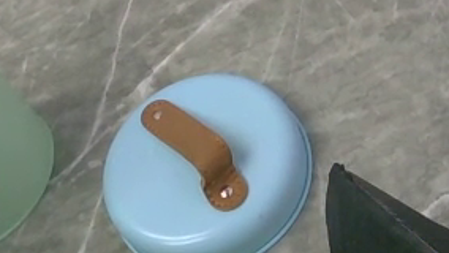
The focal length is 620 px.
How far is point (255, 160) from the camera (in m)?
0.295
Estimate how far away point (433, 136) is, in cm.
29.4
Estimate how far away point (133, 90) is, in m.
0.388
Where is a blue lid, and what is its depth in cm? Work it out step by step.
Position in the image: (165, 217)
Edges: (120, 232), (293, 117)
Size in pixels = √((293 - 120)² + (232 - 117)²) = 208 px
Actual size ≈ 10.2 cm
Distance = focal length × actual size / size in pixels = 620 × 10.2 / 208 = 30.4 cm
